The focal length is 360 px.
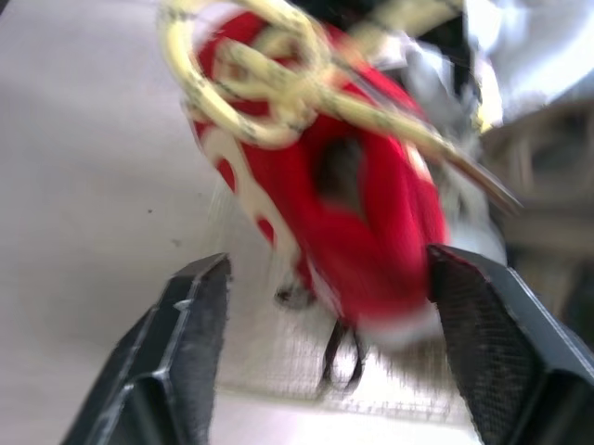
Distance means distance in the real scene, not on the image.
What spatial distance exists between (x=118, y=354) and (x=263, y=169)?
0.213 feet

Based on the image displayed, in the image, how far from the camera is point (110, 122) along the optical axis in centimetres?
33.0

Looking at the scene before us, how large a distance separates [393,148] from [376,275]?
0.112 feet

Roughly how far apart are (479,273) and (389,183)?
0.032 m

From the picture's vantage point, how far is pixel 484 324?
0.237 ft

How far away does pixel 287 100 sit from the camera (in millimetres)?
83

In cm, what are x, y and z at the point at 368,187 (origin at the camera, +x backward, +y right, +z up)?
(-9.8, 1.9, 1.0)

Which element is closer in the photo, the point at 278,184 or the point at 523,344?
the point at 523,344

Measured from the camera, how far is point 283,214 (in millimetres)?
117

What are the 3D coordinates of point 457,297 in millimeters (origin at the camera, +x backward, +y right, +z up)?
(-84, 37, -17)

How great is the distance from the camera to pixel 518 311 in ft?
0.213

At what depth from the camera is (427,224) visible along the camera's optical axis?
0.101 metres

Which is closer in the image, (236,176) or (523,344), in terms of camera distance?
(523,344)

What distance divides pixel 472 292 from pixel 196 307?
58 mm

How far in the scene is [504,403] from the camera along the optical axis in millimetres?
66

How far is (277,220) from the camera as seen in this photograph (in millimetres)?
124

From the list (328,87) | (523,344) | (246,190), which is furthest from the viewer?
(246,190)

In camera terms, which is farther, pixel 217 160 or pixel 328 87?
pixel 217 160

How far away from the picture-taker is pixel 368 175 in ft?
0.319

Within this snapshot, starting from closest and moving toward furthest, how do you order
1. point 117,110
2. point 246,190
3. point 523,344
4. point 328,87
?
point 523,344 → point 328,87 → point 246,190 → point 117,110

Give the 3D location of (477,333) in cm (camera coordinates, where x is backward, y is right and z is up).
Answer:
(-7.5, 3.8, -2.3)
